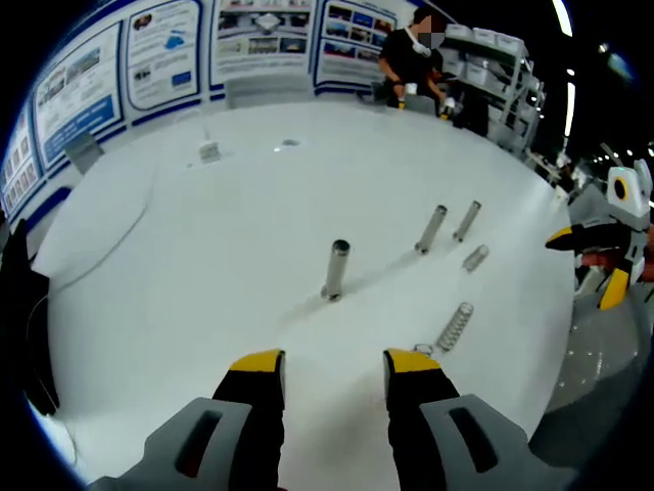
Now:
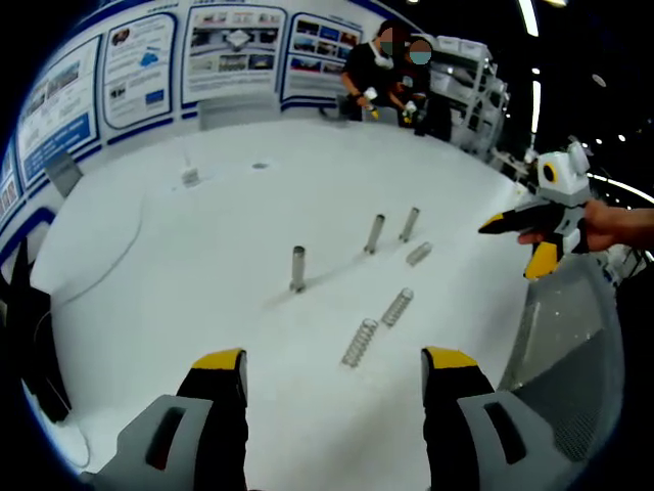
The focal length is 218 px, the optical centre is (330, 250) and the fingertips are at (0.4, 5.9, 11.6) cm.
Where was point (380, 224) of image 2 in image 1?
[441, 217]
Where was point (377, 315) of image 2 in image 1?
[430, 338]
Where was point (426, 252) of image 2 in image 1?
[483, 256]
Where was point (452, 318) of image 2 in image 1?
[509, 342]
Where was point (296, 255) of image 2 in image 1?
[337, 252]
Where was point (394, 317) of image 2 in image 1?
[452, 341]
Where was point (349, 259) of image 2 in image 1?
[397, 258]
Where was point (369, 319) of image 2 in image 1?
[423, 345]
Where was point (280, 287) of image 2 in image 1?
[309, 291]
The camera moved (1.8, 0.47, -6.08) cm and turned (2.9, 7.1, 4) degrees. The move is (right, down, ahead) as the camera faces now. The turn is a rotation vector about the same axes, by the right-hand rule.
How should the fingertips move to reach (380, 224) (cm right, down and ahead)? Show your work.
In image 1: (441, 217)
Lens distortion: too large to triangulate
Depth by eye ≈ 26.3 cm
Right of the camera ≈ 6.2 cm
Down from the camera ≈ -3.2 cm
Offset = (right, down, depth) - fingertips = (6.2, -3.2, 26.3) - (0.4, 5.9, 11.6) = (5.8, -9.1, 14.7) cm
If I closed now, would that point be between the fingertips? no
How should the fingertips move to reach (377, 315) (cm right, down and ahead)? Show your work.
In image 1: (430, 338)
Lens distortion: too large to triangulate
Depth by eye ≈ 22.5 cm
Right of the camera ≈ 5.1 cm
Down from the camera ≈ 7.0 cm
Offset = (right, down, depth) - fingertips = (5.1, 7.0, 22.5) - (0.4, 5.9, 11.6) = (4.7, 1.1, 10.9) cm
If I closed now, would that point be between the fingertips? no
